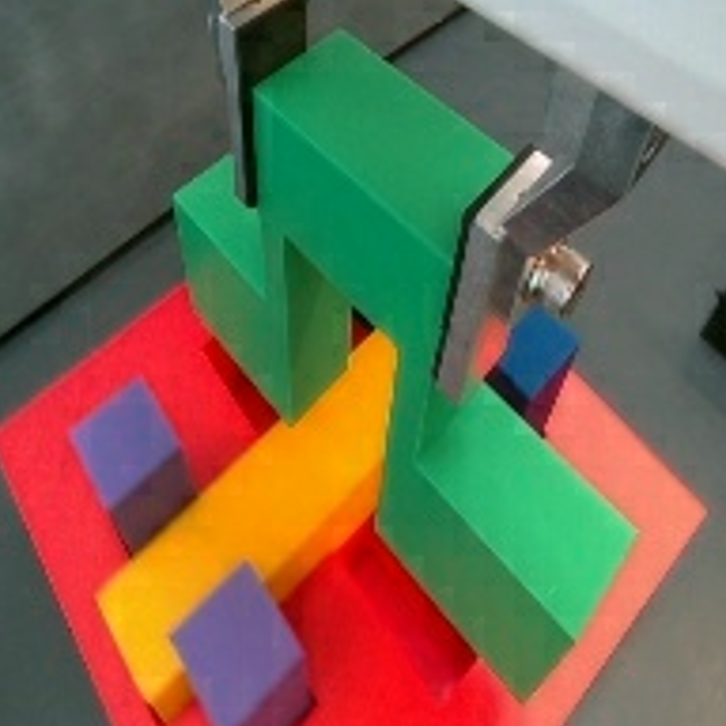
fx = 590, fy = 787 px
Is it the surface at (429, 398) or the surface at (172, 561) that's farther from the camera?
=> The surface at (172, 561)
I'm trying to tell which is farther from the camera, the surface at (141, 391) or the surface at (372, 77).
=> The surface at (141, 391)
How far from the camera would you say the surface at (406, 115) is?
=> 14.6 centimetres
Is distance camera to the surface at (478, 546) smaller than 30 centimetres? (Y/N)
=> Y
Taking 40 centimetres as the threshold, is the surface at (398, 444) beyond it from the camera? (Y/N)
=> N
